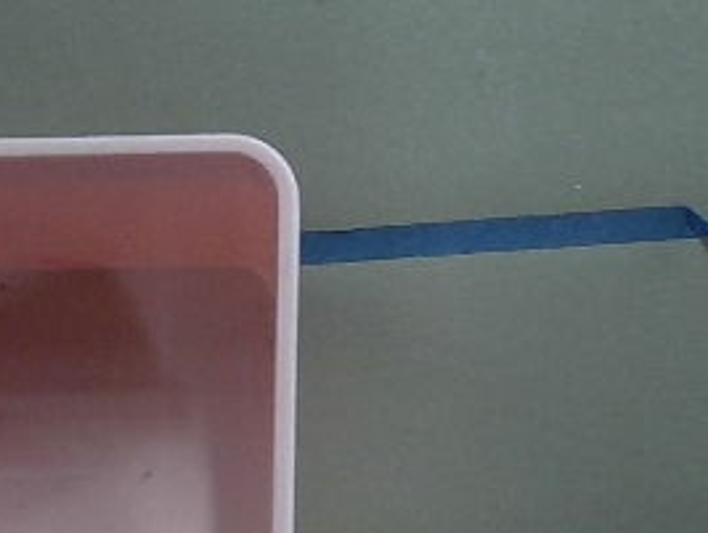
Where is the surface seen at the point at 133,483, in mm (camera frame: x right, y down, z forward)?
(-65, 64, 357)

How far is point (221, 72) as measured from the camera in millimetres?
381

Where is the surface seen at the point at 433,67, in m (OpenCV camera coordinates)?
(0.024, -0.060, 0.381)

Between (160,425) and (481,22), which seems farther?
(481,22)

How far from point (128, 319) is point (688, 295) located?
0.17 metres

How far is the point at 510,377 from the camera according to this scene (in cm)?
36.5

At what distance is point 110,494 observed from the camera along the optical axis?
1.167 feet

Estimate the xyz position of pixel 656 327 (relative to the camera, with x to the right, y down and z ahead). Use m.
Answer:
(0.090, 0.018, 0.367)

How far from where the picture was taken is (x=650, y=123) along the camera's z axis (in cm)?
37.8

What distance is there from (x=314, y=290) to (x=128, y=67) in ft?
0.29

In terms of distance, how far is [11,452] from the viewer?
0.36 meters

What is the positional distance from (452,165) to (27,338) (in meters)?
0.14

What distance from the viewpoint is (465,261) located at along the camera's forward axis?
14.60 inches

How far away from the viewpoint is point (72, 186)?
29.0cm

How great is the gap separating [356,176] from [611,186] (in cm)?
7.6

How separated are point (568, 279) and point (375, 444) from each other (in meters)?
0.08

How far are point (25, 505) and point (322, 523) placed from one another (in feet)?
0.29

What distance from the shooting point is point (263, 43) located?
0.38 meters

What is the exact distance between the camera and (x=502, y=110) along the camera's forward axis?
0.38 metres
